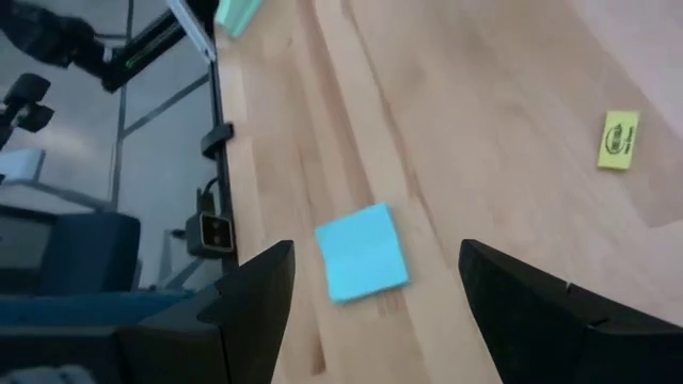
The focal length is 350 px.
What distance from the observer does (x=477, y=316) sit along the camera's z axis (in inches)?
3.72

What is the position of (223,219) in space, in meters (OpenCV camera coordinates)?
(-0.143, 0.030, 0.413)

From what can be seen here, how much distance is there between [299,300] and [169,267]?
1515mm

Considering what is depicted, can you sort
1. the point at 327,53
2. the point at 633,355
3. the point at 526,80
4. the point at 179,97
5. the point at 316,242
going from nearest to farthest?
the point at 633,355
the point at 526,80
the point at 316,242
the point at 327,53
the point at 179,97

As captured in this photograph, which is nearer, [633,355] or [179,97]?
[633,355]

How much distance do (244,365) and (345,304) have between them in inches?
10.82

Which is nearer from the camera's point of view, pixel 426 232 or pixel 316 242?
pixel 426 232

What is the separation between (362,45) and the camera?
418 mm

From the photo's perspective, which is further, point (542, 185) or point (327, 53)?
point (327, 53)

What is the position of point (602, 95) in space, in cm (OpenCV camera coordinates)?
(21.2, -8.1, 28.0)

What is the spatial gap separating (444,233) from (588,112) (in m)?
0.153

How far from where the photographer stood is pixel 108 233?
106.5 centimetres

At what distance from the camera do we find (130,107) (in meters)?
2.283

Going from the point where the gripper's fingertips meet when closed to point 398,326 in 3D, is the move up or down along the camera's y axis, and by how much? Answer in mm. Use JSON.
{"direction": "down", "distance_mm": 98}

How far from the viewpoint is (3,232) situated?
1.106 meters

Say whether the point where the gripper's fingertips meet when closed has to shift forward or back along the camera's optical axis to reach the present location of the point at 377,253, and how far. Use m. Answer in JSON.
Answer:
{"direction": "forward", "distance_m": 0.211}

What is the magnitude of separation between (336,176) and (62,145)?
9.917ft

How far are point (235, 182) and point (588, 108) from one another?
387 millimetres

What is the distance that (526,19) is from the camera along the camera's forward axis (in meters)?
0.329

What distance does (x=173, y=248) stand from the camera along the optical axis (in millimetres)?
1661

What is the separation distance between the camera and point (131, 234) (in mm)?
1092

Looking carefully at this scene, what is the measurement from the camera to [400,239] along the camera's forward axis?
1.067 ft

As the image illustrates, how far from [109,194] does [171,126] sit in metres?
0.586

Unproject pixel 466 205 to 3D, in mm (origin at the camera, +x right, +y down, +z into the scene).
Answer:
(110, 10, 306)

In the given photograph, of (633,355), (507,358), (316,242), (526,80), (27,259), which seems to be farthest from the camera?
(27,259)

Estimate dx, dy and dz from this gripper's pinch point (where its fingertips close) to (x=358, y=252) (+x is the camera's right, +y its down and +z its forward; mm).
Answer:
(4, 37, 219)

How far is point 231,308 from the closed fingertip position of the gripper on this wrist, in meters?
0.055
